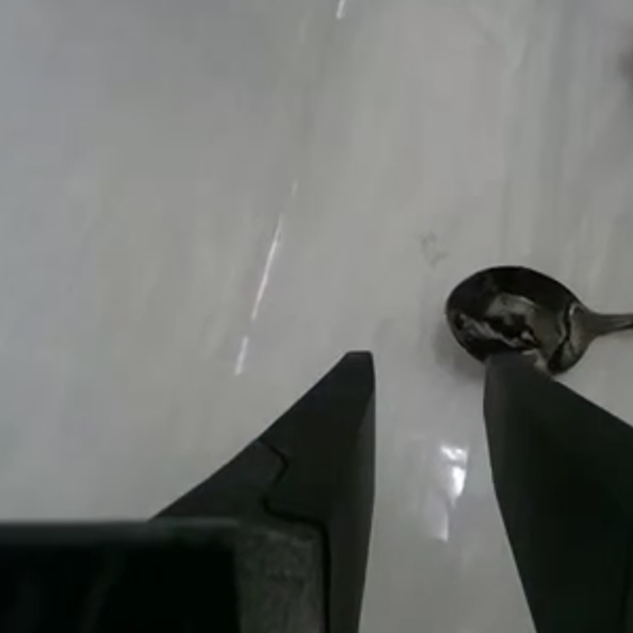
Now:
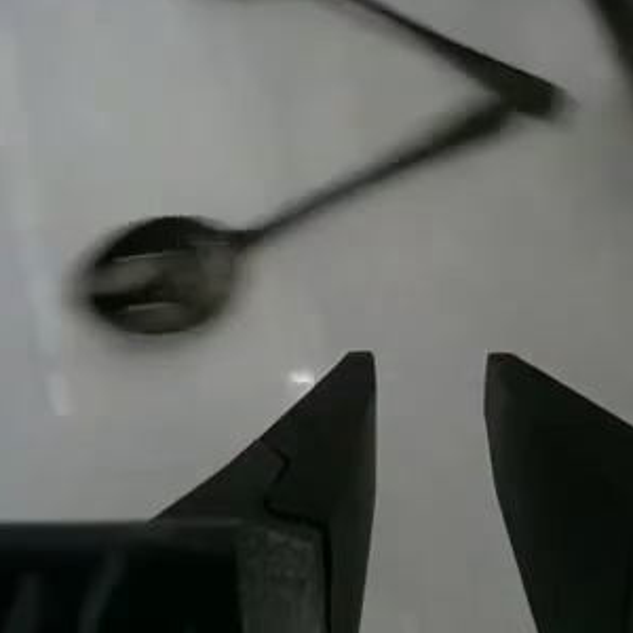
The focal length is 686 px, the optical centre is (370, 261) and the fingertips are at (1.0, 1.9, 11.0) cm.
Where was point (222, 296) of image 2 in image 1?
[570, 363]
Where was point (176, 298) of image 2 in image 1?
[540, 349]
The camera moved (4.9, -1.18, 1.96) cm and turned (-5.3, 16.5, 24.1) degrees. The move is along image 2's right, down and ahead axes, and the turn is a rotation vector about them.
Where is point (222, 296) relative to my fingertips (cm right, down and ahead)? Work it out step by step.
In image 1: (570, 363)
Lens distortion: small
With the camera's turn undone = (570, 363) rotated by (5.3, -16.5, -24.1) degrees = (382, 251)
Disparity in x = 382 - 222 = 160 px
Pixels from centre = 382 - 370 = 12 px
Depth = (focal length * move right - pixels from centre * move ahead) / disparity = (686 * 4.9 - 12 * 1.96) / 160 = (3361.4 - 23.52) / 160 = 3337.88 / 160 = 20.9 cm
Right of the camera = (x - centre x) * depth / focal length = (222 - 370) * 20.9 / 686 = -4.5 cm
Down from the camera = (y - centre y) * depth / focal length = (296 - 261) * 20.9 / 686 = 1.1 cm
From the fingertips = (right, down, depth) - fingertips = (-4.5, 1.1, 20.9) - (1.0, 1.9, 11.0) = (-5.5, -0.8, 9.9) cm
If I closed now, would that point be between the fingertips? no
